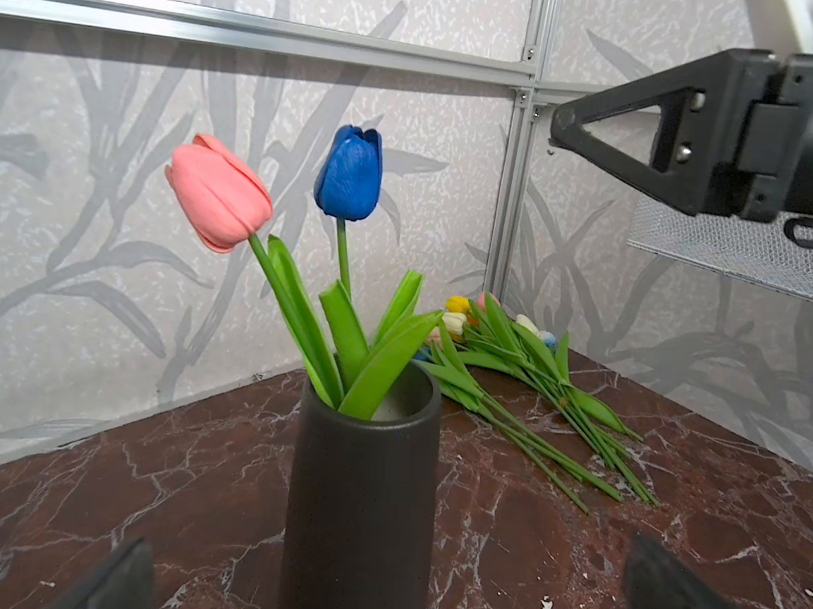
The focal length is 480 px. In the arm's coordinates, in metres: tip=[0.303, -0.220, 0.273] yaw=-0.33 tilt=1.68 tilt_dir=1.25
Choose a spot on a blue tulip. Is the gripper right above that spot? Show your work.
Blue tulip: pixel (349, 173)
Where the gripper would land: below the picture
Error right in the picture ≈ -0.021 m
Error up in the picture ≈ 0.164 m
Picture right, in the arm's axes = (cos(yaw), sin(yaw)) = (cos(-0.33), sin(-0.33)) = (0.946, -0.324)
Picture up, in the arm's axes = (-sin(yaw), cos(yaw)) = (0.324, 0.946)
Move = error right × picture right + error up × picture up = -0.021 × (0.946, -0.324) + 0.164 × (0.324, 0.946) = (0.033, 0.162) m
New position = tip + move = (0.303, -0.220) + (0.033, 0.162) = (0.336, -0.058) m
Length of the move = √(0.033² + 0.162²) = 0.165 m
Lined up (within 0.02 m)? 0.165 ≥ 0.02, so no
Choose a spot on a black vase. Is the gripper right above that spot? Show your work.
Black vase: pixel (357, 532)
Where the gripper would land: below the picture
Error right in the picture ≈ -0.004 m
Error up in the picture ≈ 0.112 m
Picture right, in the arm's axes = (cos(yaw), sin(yaw)) = (cos(-0.33), sin(-0.33)) = (0.946, -0.324)
Picture up, in the arm's axes = (-sin(yaw), cos(yaw)) = (0.324, 0.946)
Move = error right × picture right + error up × picture up = -0.004 × (0.946, -0.324) + 0.112 × (0.324, 0.946) = (0.033, 0.107) m
New position = tip + move = (0.303, -0.220) + (0.033, 0.107) = (0.336, -0.113) m
Length of the move = √(0.033² + 0.107²) = 0.112 m
Lined up (within 0.02 m)? 0.112 ≥ 0.02, so no
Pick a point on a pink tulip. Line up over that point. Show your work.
Pink tulip: pixel (218, 195)
Where the gripper would land: below the picture
Error right in the picture ≈ -0.074 m
Error up in the picture ≈ 0.131 m
Picture right, in the arm's axes = (cos(yaw), sin(yaw)) = (cos(-0.33), sin(-0.33)) = (0.946, -0.324)
Picture up, in the arm's axes = (-sin(yaw), cos(yaw)) = (0.324, 0.946)
Move = error right × picture right + error up × picture up = -0.074 × (0.946, -0.324) + 0.131 × (0.324, 0.946) = (-0.028, 0.148) m
New position = tip + move = (0.303, -0.220) + (-0.028, 0.148) = (0.275, -0.072) m
Length of the move = √((-0.028)² + 0.148²) = 0.151 m
Lined up before moving (within 0.02 m)? 0.151 ≥ 0.02, so no
